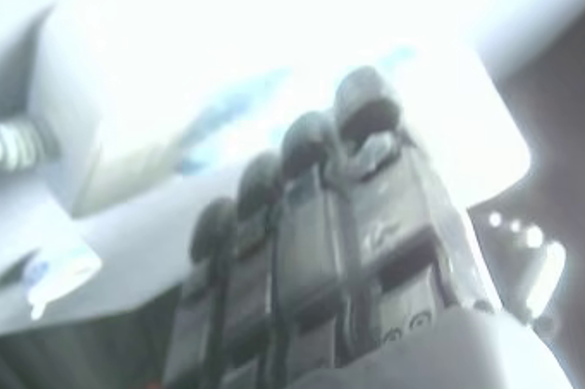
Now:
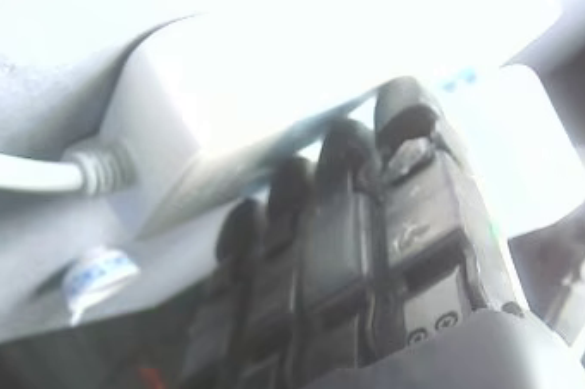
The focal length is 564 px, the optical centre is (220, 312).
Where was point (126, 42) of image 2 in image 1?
[32, 13]
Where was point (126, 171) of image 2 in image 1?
[49, 143]
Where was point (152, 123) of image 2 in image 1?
[69, 89]
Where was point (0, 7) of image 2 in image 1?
out of view
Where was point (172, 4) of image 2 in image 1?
out of view
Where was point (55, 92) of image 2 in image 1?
out of view
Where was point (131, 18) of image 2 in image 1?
out of view
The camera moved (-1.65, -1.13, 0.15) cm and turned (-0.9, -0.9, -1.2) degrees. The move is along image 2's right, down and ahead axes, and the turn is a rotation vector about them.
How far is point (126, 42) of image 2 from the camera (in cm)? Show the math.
In image 1: (32, 13)
Lens distortion: small
Corrected for the turn = (32, 13) rotated by (0.9, 0.9, 1.2) degrees = (47, -1)
Disparity in x = 47 − 126 = -79 px
Pixels from centre = 47 − 220 = -173 px
Depth = (focal length × move right − pixels from centre × move ahead) / disparity = (564 × (-1.65) − (-173) × 0.15) / (-79) = (-930.6 − (-25.95)) / (-79) = -904.65 / (-79) = 11.5 cm
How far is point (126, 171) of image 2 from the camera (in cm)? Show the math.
In image 1: (49, 143)
Lens distortion: small
Corrected for the turn = (49, 143) rotated by (0.9, 0.9, 1.2) degrees = (61, 131)
Disparity in x = 61 − 126 = -65 px
Pixels from centre = 61 − 220 = -159 px
Depth = (focal length × move right − pixels from centre × move ahead) / disparity = (564 × (-1.65) − (-159) × 0.15) / (-65) = (-930.6 − (-23.85)) / (-65) = -906.75 / (-65) = 13.9 cm
